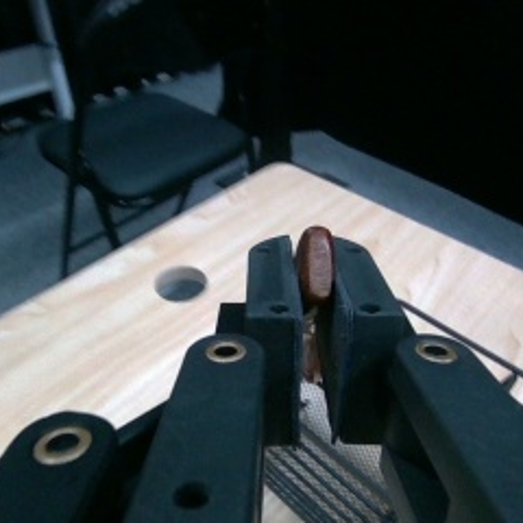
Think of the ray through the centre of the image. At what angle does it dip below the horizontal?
about 41°
